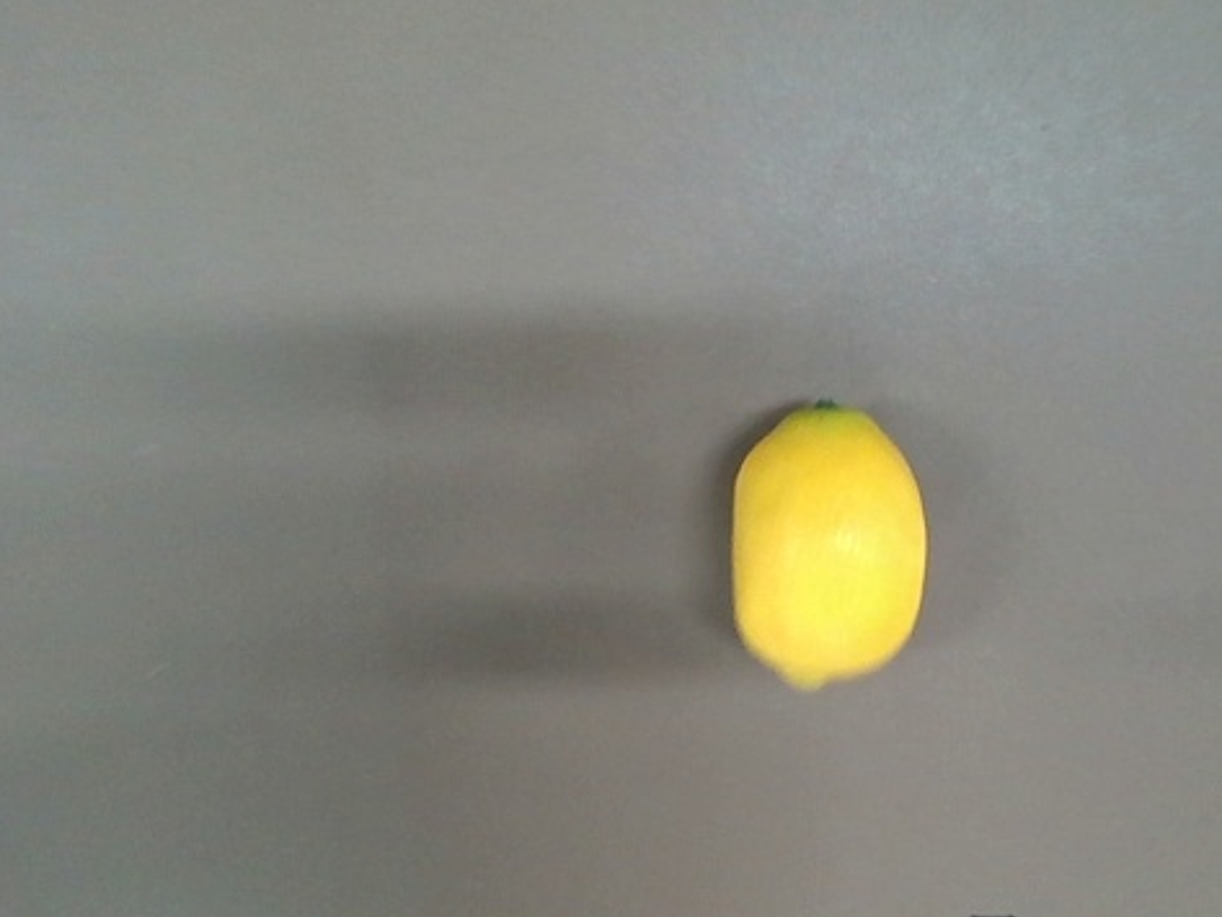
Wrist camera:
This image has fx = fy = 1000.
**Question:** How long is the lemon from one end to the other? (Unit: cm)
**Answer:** 8.4

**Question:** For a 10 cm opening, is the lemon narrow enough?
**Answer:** Yes.

